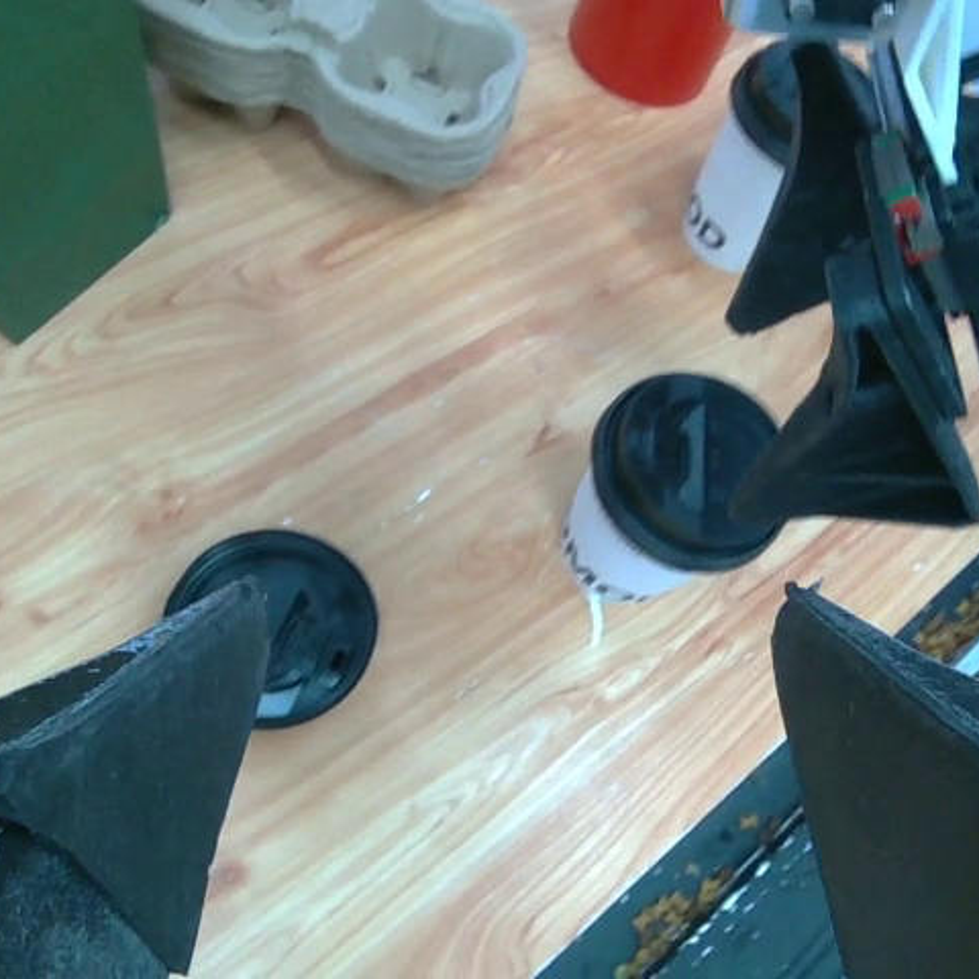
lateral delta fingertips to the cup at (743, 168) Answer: Right 119 millimeters.
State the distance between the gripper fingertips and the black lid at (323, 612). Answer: 280 millimeters.
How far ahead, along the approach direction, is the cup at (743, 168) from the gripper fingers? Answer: 368 millimeters.
